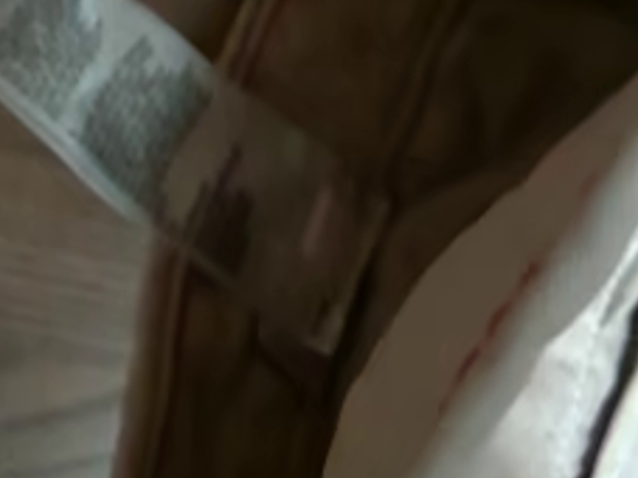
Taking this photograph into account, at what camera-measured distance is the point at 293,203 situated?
0.186 meters

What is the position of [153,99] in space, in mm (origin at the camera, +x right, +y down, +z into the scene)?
(-33, -28, 181)

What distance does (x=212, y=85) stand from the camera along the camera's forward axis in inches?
7.15

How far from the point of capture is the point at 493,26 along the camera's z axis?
18.6cm

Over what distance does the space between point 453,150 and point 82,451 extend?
4.11 inches

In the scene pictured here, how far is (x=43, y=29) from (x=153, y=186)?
3.7 cm

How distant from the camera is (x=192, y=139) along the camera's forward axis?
18.2 cm

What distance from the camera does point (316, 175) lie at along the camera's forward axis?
0.610 ft

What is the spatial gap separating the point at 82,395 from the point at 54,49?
74 millimetres

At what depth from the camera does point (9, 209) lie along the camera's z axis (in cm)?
18.7

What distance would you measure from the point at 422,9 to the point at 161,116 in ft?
0.186

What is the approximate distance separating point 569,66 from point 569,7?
0.012 metres

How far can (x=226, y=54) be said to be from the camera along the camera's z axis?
0.181 meters

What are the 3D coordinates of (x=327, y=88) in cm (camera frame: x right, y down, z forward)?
(0.2, -3.0, 18.4)

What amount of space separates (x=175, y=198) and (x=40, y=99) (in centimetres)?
3.3

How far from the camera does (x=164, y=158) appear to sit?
7.20 inches

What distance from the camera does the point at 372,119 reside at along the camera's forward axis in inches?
7.34

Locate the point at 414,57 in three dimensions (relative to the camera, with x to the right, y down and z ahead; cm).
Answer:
(2.0, -3.7, 18.5)
